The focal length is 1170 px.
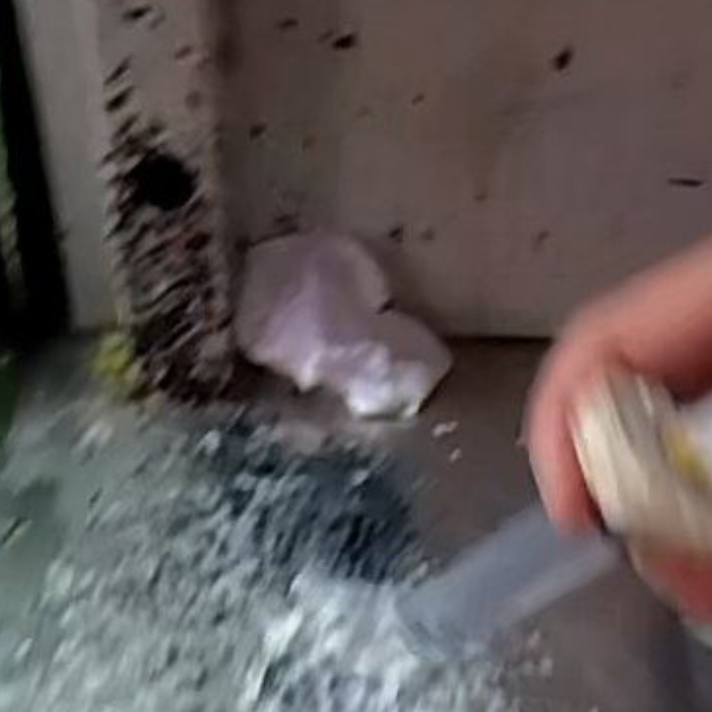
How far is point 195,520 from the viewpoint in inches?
15.74

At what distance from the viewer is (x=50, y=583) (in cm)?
38.1

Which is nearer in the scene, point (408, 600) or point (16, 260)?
point (408, 600)

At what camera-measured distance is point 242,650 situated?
14.11 inches

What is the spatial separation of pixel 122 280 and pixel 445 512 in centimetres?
14.2

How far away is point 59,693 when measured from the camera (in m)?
0.349

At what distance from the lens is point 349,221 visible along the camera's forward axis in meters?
0.451

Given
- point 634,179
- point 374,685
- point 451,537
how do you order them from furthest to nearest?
point 634,179, point 451,537, point 374,685

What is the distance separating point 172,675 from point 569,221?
0.732ft

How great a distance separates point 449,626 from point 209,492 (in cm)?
10.0

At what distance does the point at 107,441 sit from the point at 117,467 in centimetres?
1.6

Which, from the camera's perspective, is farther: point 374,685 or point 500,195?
point 500,195

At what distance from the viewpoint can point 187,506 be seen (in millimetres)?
409

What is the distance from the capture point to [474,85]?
16.47 inches

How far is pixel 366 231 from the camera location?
0.453 metres

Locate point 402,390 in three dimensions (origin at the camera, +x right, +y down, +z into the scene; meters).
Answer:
(0.018, 0.013, 0.447)

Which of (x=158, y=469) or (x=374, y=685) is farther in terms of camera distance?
(x=158, y=469)

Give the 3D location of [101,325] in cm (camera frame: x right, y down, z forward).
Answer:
(-10.5, -1.3, 47.8)

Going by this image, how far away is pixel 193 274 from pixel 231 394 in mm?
53

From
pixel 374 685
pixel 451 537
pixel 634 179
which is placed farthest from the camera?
pixel 634 179

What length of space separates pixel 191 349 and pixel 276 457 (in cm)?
5.5

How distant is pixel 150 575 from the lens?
1.258 feet

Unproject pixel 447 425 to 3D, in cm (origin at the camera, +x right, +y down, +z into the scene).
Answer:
(3.5, 2.6, 44.4)
